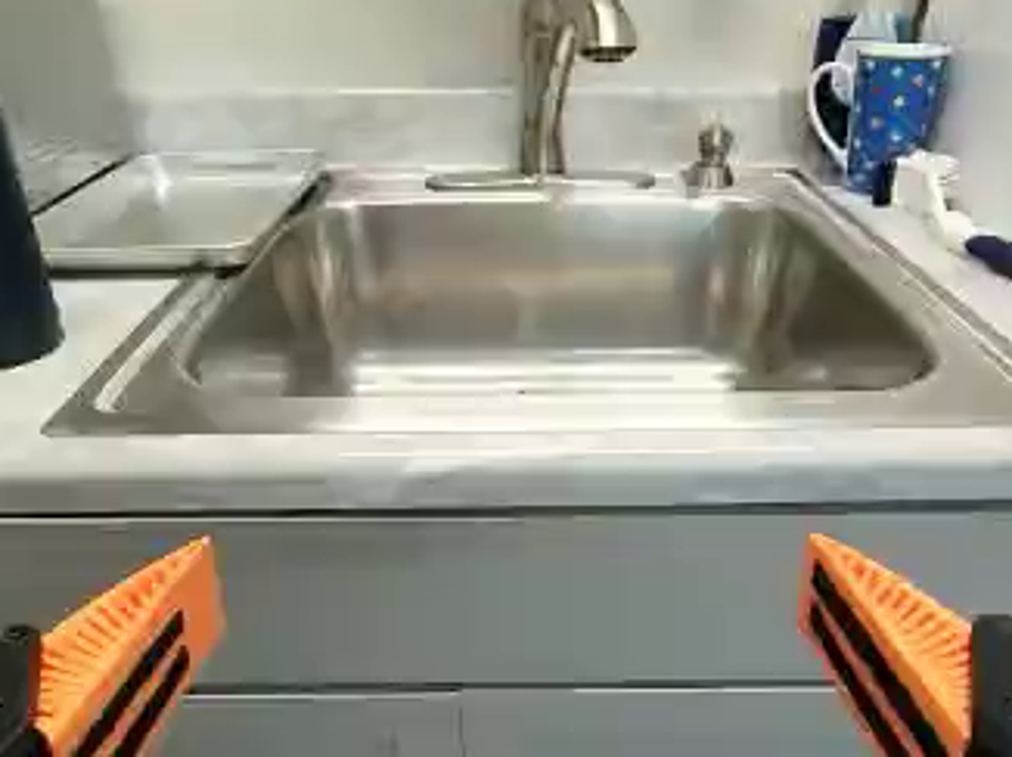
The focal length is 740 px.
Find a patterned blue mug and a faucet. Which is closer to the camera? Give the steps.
Patterned blue mug: at (892, 88), depth ≈ 74.7 cm
Faucet: at (588, 20), depth ≈ 60.1 cm
Compare the depths: 60.1 < 74.7
Answer: faucet
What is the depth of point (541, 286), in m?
0.857
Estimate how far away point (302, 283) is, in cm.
77.6
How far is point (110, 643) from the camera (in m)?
0.137
